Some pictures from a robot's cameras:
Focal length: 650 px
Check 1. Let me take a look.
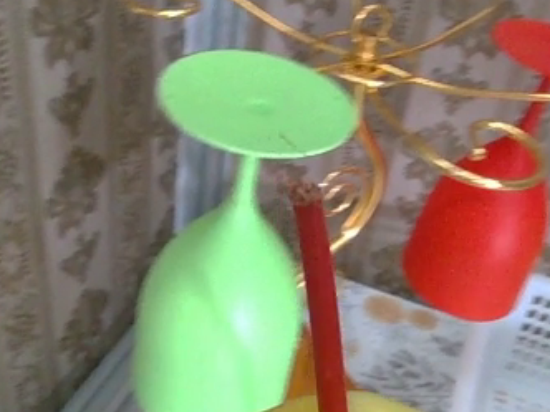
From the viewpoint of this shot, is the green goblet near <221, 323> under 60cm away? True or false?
true
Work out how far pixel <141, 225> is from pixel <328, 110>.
38.9cm
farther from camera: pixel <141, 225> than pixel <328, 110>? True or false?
true
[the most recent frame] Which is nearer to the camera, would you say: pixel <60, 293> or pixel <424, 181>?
pixel <60, 293>
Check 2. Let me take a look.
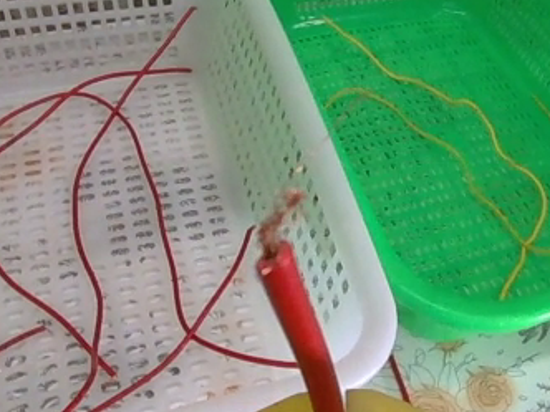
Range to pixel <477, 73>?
53.1cm
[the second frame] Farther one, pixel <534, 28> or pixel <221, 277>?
pixel <534, 28>
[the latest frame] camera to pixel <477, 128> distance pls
49.1cm
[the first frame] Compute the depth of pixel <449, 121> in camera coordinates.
56.1cm
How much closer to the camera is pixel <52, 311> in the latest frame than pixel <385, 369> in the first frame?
19.8cm
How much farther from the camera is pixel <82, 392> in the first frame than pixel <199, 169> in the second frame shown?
11.0cm
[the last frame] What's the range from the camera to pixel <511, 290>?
40.6cm
